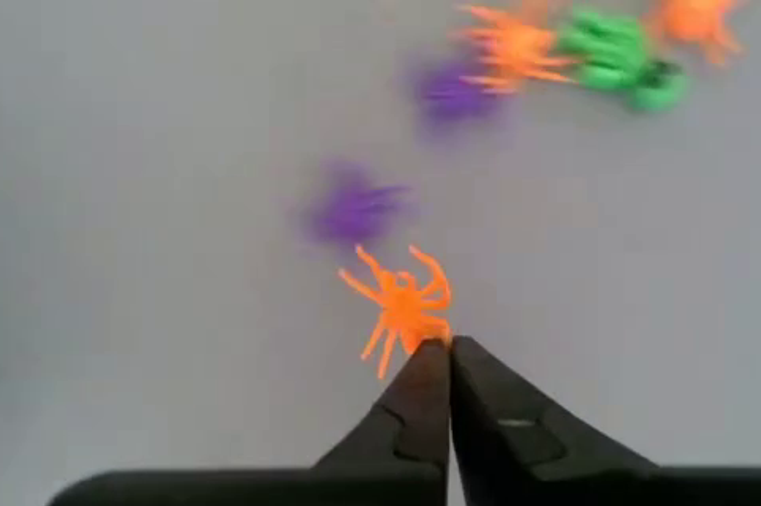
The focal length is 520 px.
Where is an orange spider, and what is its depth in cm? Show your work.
Pixel: (696, 29)
Edges: (652, 33), (730, 33)
Span in the image = 730 − 652 = 78 px
Actual span ≈ 2.1 cm
Depth = focal length × actual span / span in the image = 520 × 2.1 / 78 = 14.0 cm
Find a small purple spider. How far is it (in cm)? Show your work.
Pixel: (352, 219)
Edges: (326, 197), (389, 226)
Span in the image = √((389 − 326)² + (226 − 197)²) = 69 px
Actual span ≈ 2.0 cm
Depth = focal length × actual span / span in the image = 520 × 2.0 / 69 = 15.1 cm
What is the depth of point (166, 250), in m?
0.146
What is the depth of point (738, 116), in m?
0.142
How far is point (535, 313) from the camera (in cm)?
14.6
